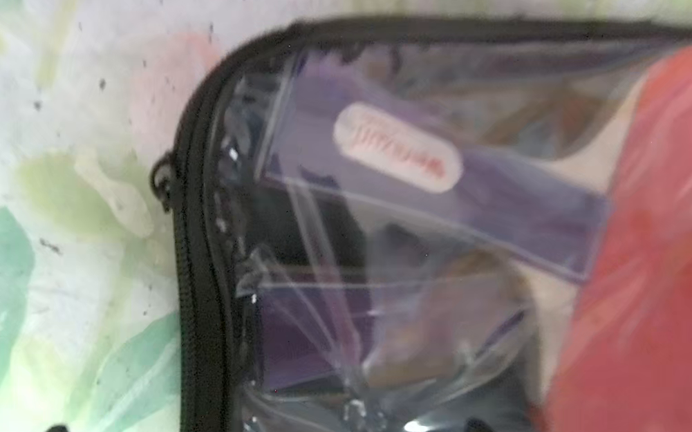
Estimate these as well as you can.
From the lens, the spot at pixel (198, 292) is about 13.6cm away.
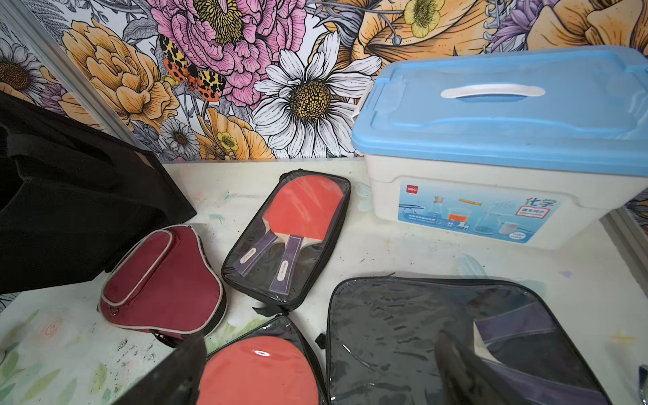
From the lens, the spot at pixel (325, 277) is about 38.9cm away.
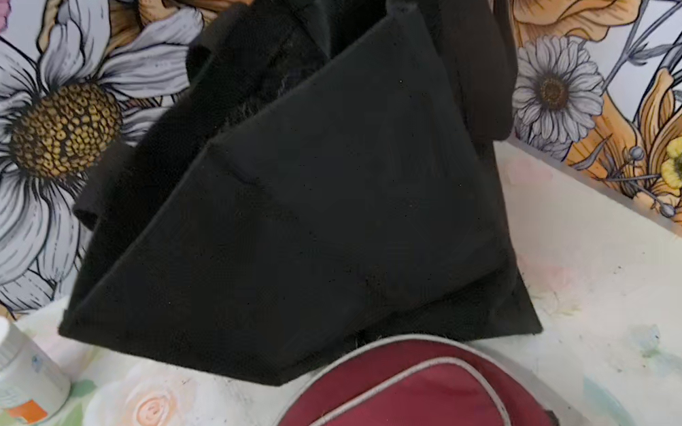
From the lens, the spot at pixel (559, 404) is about 32.2cm away.
